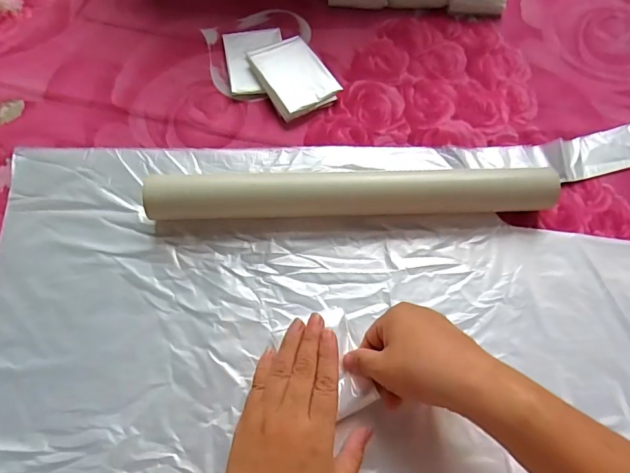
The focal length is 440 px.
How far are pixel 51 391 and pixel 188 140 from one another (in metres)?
0.25

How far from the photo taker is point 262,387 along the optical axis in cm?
31.4

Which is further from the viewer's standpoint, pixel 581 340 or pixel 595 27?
pixel 595 27

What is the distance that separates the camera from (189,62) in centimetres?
46.1

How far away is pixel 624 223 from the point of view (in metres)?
0.41

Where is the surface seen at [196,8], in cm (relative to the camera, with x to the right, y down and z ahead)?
(-13.2, -25.3, 48.4)

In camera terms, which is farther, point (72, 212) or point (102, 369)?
point (72, 212)

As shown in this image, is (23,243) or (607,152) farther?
(607,152)

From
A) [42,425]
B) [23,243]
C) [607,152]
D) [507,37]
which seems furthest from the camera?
[507,37]

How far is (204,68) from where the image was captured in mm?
461

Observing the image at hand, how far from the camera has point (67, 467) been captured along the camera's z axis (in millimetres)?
324

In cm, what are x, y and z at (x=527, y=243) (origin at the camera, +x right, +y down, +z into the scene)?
(19.4, 0.6, 39.7)

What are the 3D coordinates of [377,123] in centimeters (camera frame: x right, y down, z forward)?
(6.3, -11.4, 43.9)

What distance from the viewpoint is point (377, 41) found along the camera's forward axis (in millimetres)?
478

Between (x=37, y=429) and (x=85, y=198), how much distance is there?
19.4cm

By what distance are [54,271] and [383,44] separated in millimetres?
394

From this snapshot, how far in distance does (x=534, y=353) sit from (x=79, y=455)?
36.6 cm

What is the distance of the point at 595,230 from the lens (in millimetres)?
405

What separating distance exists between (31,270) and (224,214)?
0.17m

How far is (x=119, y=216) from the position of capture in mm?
397

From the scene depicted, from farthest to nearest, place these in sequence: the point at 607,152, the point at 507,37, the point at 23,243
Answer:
the point at 507,37 > the point at 607,152 > the point at 23,243

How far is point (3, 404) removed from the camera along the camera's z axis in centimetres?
33.8

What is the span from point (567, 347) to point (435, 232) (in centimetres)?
14.3
